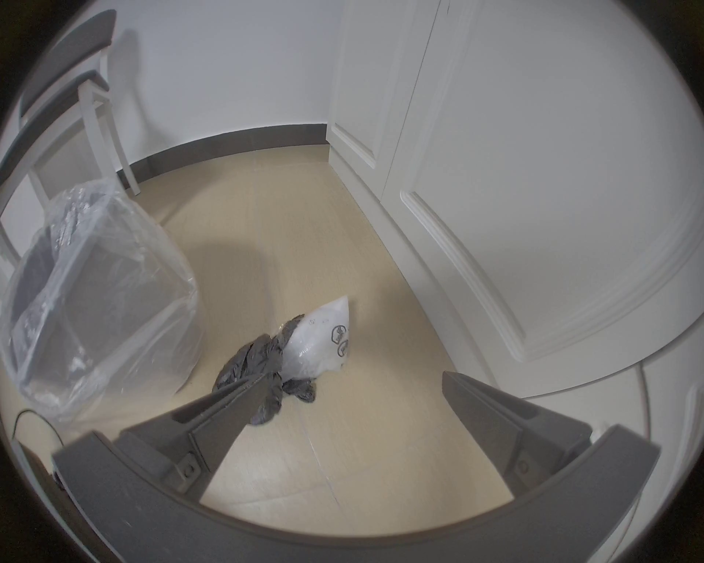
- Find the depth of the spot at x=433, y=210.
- approx. 24.8cm
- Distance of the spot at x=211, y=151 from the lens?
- approx. 54.3cm
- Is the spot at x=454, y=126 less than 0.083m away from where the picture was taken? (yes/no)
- no
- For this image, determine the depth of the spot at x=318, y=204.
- approx. 47.3cm
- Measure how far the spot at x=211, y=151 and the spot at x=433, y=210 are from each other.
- approx. 84.3cm
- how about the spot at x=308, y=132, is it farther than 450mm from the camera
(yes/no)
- yes
